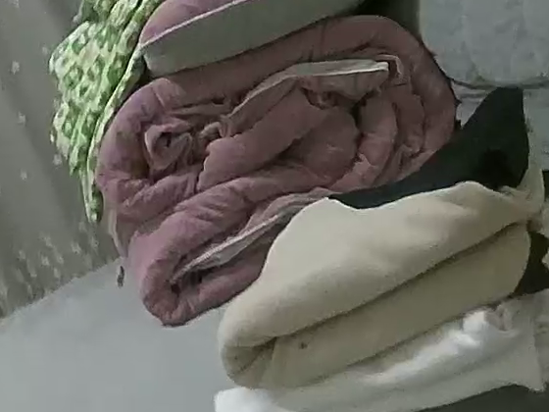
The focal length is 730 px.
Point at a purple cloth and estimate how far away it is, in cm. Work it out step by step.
Pixel: (204, 164)
Endpoints: (119, 240), (411, 34)
Size in the image = sqrt((411 - 119)^2 + (240 - 34)^2) = 357 px
Real size ≈ 50.6 cm
Depth = focal length * real size / size in the image = 730 * 50.6 / 357 = 103.5 cm
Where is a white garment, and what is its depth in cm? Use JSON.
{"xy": [498, 345], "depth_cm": 33.2}
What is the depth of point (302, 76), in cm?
93.4
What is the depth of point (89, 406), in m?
0.802
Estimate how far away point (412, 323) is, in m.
0.357
